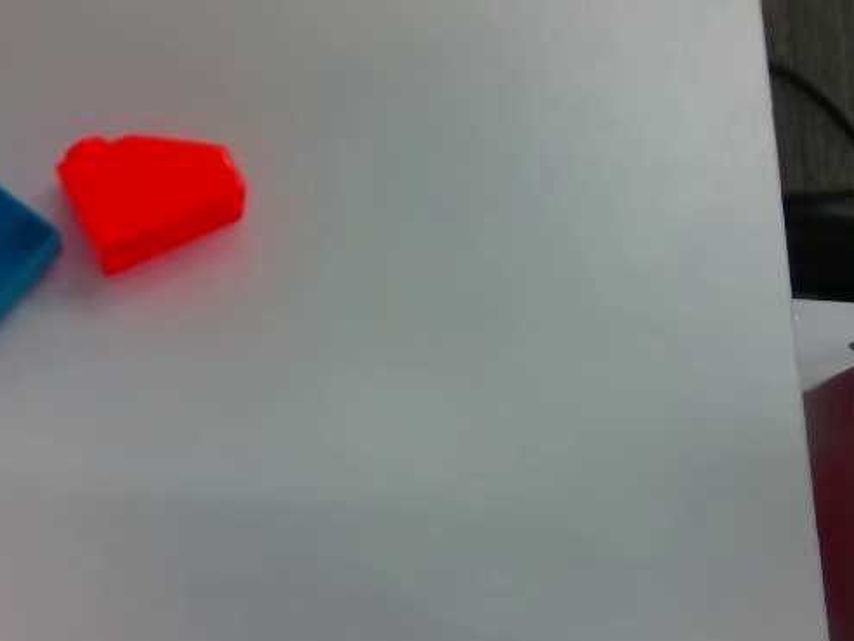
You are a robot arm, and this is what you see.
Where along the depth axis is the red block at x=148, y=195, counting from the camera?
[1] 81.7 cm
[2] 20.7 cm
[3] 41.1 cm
2
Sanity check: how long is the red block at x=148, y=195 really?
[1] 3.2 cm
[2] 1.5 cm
1
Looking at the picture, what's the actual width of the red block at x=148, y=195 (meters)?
0.023 m
